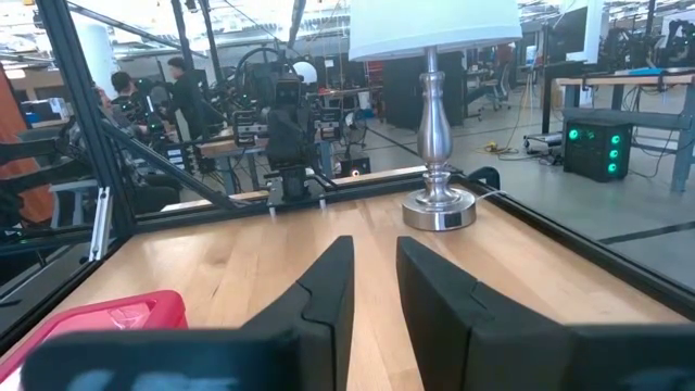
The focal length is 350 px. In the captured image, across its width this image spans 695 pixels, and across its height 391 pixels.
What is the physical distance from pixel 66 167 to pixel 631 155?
3862mm

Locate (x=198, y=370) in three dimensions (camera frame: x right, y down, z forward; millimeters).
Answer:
(-15, 17, 34)

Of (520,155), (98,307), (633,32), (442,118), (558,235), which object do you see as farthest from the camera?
(520,155)

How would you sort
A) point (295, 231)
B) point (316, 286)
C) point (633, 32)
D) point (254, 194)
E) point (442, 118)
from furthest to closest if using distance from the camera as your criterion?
point (633, 32) → point (254, 194) → point (295, 231) → point (442, 118) → point (316, 286)

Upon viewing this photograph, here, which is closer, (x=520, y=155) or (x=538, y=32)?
(x=538, y=32)

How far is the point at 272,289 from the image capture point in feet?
1.537

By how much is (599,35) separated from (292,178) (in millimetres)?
2500

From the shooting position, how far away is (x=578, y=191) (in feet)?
8.832

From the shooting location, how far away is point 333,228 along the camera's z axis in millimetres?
637

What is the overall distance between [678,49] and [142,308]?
10.856 ft

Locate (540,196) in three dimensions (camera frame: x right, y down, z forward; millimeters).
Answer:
(1475, -7, 2683)

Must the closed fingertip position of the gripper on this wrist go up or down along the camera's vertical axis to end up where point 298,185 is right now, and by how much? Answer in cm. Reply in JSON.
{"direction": "up", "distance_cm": 4.3}

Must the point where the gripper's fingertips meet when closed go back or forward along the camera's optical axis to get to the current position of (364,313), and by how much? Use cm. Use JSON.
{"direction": "forward", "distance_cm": 29.0}

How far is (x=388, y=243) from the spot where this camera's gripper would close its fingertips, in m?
0.453

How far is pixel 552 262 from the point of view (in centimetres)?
45.4

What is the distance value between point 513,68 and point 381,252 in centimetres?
459.0

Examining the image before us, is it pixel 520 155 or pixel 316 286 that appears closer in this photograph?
pixel 316 286

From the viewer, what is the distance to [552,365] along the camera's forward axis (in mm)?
42

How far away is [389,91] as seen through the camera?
433.6cm

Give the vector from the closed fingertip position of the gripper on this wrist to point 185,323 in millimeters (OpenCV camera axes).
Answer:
(-182, 115, 262)

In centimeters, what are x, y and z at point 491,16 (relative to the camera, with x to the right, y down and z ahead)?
(19.0, -23.7, 46.1)

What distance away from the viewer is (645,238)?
1994 mm

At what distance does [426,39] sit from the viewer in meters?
0.478

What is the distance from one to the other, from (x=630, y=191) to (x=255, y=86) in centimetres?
298.1

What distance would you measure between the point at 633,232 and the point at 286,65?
2296 mm

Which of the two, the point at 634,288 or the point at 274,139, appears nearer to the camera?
the point at 634,288

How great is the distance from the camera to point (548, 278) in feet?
1.383
